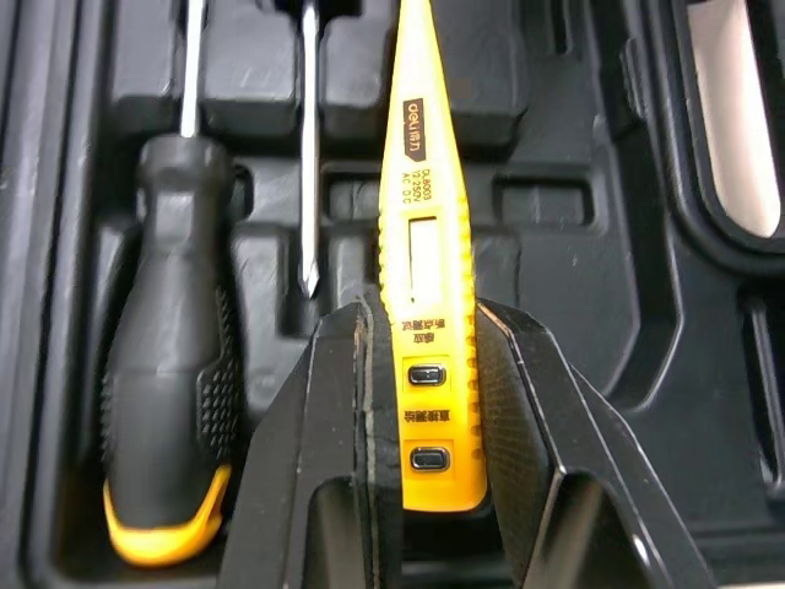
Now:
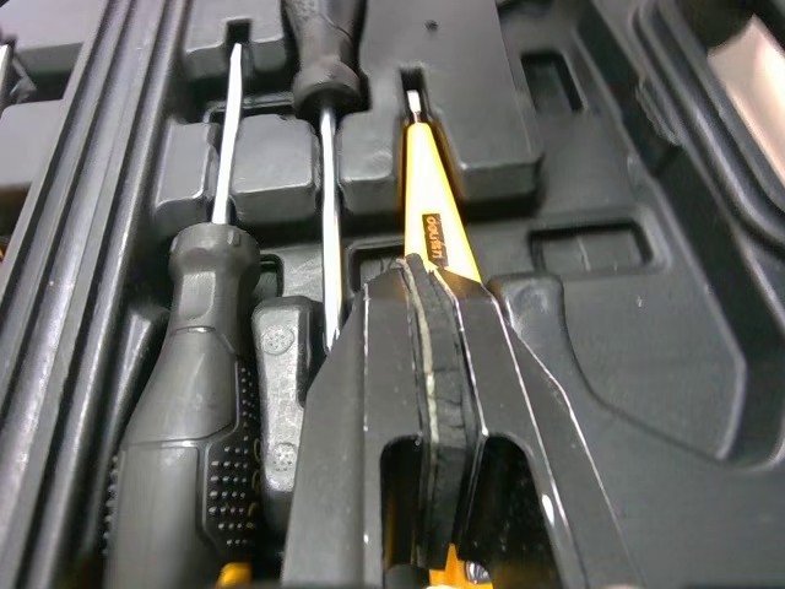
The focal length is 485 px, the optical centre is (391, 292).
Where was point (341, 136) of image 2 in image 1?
[326, 44]
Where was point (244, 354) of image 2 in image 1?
[223, 279]
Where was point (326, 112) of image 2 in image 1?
[311, 9]
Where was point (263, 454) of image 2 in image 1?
[244, 378]
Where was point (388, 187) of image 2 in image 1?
[371, 115]
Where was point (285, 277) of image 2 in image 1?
[256, 191]
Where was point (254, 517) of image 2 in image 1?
[235, 427]
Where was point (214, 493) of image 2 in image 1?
[205, 417]
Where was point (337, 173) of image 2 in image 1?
[320, 90]
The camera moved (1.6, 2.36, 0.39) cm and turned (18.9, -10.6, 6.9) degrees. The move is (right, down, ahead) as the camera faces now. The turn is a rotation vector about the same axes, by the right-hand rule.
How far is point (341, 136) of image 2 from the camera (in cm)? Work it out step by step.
Same point in image 1: (326, 44)
Lens distortion: small
With the camera's turn undone = (326, 44) rotated by (-18.9, 10.6, -6.9) degrees = (402, 227)
Disparity in y = 227 - 136 = 91 px
Pixels from centre = 227 - 292 = -65 px
Depth = (focal length * move down - pixels from centre * move ahead) / disparity = (485 * 2.36 - (-65) * 0.39) / 91 = (1144.6 - (-25.35)) / 91 = 1169.95 / 91 = 12.9 cm
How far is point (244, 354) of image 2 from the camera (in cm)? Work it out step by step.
Same point in image 1: (223, 279)
Lens distortion: small
With the camera's turn undone = (223, 279) rotated by (-18.9, 10.6, -6.9) degrees = (322, 456)
Disparity in y = 456 - 354 = 102 px
Pixels from centre = 456 - 292 = 164 px
Depth = (focal length * move down - pixels from centre * move ahead) / disparity = (485 * 2.36 - 164 * 0.39) / 102 = (1144.6 - 63.96) / 102 = 1080.64 / 102 = 10.6 cm
